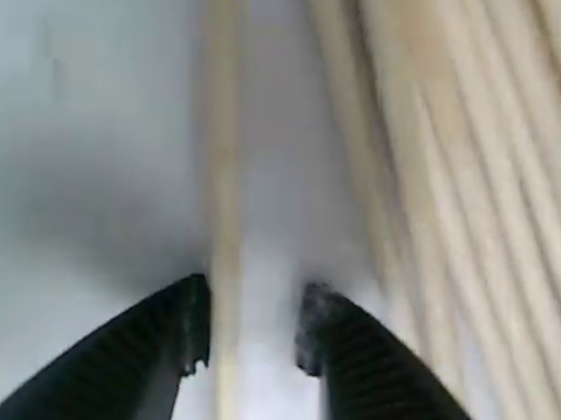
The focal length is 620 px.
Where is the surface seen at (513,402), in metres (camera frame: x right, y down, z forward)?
(0.053, 0.044, 0.147)

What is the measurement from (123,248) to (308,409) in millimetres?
58

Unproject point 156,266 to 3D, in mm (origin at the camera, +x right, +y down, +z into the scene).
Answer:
(-27, 12, 131)

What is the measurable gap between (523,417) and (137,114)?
111 mm

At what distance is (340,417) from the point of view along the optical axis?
91mm

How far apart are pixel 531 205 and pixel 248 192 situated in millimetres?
60

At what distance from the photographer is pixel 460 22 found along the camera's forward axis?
0.402ft

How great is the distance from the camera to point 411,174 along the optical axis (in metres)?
0.130

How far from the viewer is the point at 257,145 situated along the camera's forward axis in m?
0.126

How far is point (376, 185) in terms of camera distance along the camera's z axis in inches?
5.14

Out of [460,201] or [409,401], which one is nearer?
[409,401]

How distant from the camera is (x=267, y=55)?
12.1 centimetres

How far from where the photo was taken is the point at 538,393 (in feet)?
0.481

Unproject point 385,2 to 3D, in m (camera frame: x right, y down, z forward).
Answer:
(0.020, -0.040, 0.118)

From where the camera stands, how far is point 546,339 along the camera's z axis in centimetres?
14.3

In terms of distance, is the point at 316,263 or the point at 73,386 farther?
the point at 316,263

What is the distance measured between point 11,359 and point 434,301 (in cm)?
9.3

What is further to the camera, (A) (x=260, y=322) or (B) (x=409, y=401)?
(A) (x=260, y=322)

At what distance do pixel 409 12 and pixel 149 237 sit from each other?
69 mm

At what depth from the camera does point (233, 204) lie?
129 millimetres
